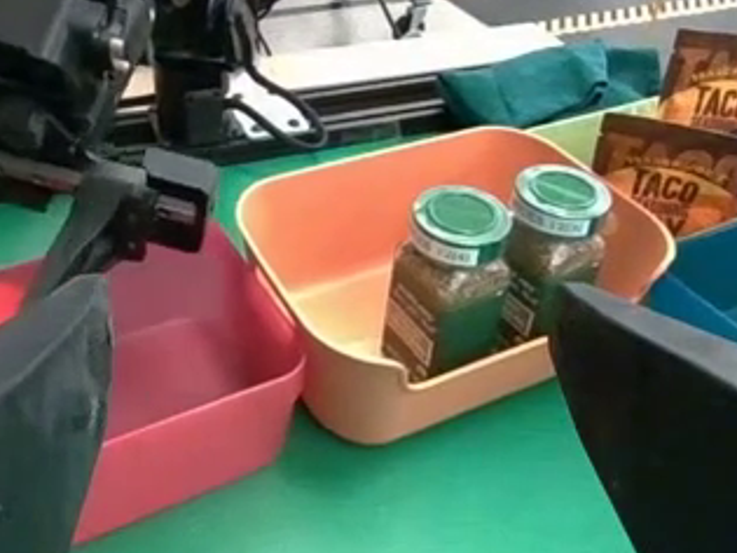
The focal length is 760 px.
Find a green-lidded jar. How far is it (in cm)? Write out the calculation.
Position in the image: (448, 291)
Edge pixels: (391, 276), (504, 295)
Apparent span = sqrt((504 - 391)**2 + (295 - 276)**2) = 115 px
Real span ~ 5.3 cm
Depth = focal length * real span / apparent span = 760 * 5.3 / 115 = 35.0 cm
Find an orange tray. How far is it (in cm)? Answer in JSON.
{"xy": [321, 219], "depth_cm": 44.3}
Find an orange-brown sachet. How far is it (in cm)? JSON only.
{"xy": [682, 167], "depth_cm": 40.6}
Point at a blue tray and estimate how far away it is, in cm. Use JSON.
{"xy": [728, 282], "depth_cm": 43.5}
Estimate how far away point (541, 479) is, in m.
0.36
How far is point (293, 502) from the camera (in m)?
0.35
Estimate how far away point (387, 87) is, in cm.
64.6
